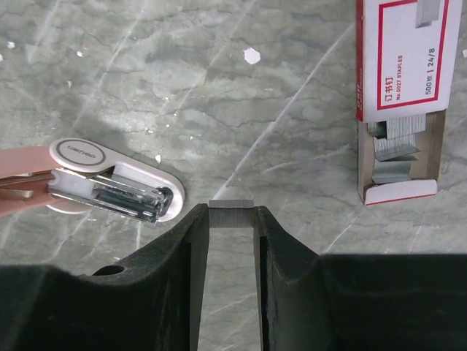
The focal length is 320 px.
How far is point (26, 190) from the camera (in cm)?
13.4
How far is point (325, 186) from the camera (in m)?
0.173
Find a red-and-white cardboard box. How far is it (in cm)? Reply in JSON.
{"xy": [406, 28], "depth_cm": 12.5}
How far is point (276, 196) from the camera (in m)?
0.175
